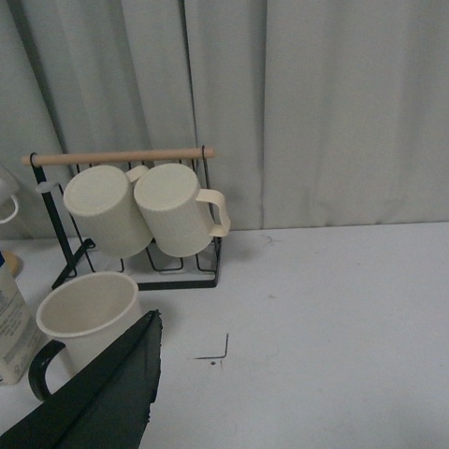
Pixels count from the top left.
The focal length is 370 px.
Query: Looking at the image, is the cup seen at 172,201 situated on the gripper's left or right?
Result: left
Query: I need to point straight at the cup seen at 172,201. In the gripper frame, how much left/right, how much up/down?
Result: left 12 centimetres; down 11 centimetres
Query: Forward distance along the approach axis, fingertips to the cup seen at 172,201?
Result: 30 centimetres
